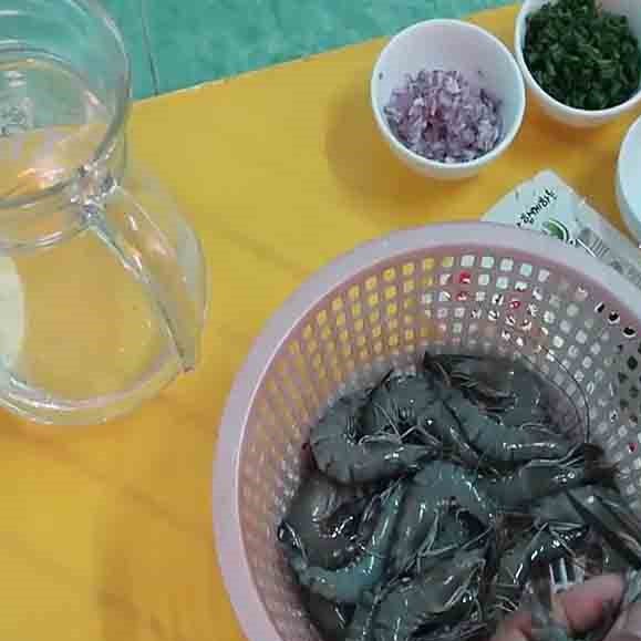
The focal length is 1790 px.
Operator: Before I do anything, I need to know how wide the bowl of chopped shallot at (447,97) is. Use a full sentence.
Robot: The span of the bowl of chopped shallot at (447,97) from edge to edge is 8.9 cm.
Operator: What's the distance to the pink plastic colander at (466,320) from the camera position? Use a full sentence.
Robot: The depth of the pink plastic colander at (466,320) is 94.1 cm.
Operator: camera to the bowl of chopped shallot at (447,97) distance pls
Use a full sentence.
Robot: The bowl of chopped shallot at (447,97) appears at a camera distance of 98.2 cm.
